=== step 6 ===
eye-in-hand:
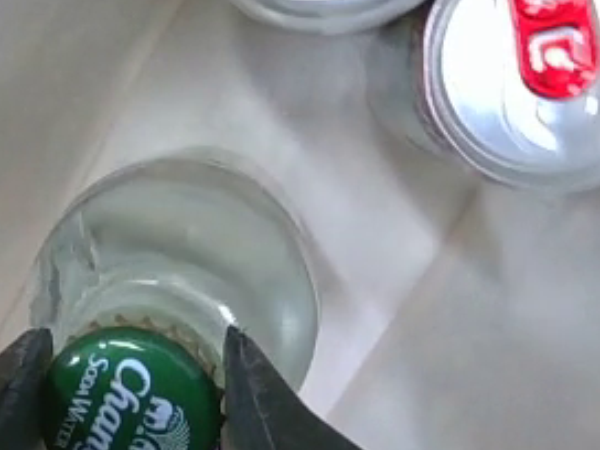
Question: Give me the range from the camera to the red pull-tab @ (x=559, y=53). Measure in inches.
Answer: About 6.9 inches

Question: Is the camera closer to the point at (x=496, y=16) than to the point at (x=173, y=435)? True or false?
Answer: False

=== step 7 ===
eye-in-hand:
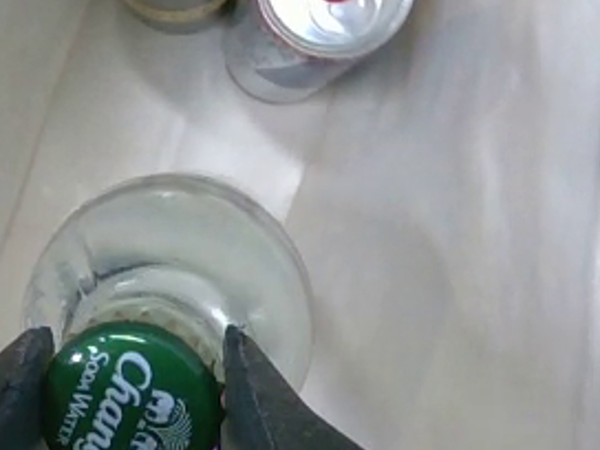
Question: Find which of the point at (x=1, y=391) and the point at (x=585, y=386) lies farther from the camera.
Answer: The point at (x=585, y=386)

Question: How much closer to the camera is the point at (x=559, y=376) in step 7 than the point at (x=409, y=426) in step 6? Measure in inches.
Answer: 3.1 inches

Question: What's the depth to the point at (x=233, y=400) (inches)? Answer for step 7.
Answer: About 4.7 inches

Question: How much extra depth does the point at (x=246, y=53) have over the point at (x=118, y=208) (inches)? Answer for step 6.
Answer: About 5.2 inches

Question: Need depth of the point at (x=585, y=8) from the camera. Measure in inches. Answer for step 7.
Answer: About 7.9 inches

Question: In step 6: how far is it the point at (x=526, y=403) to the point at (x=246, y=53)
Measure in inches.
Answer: About 5.9 inches

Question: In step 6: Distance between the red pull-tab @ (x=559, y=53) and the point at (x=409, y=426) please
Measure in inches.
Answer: About 5.6 inches

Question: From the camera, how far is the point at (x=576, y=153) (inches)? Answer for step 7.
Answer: About 7.9 inches

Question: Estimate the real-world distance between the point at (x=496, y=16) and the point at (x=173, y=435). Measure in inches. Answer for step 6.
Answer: About 4.5 inches

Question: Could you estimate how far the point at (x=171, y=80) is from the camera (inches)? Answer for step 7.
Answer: About 15.8 inches

